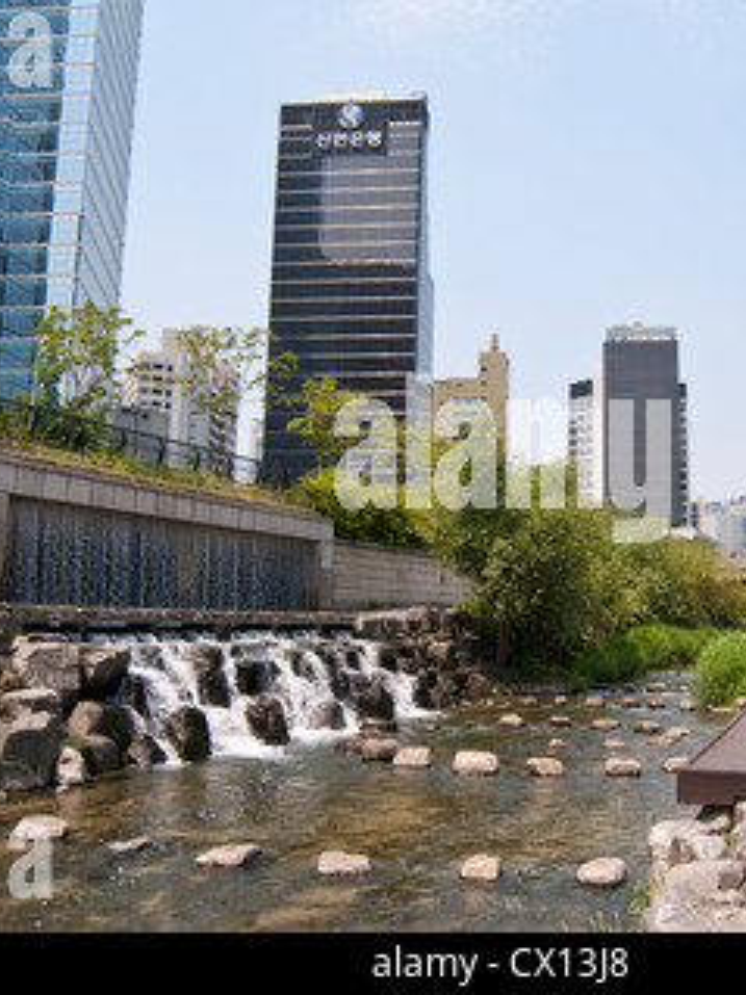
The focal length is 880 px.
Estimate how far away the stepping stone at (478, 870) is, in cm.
802.0
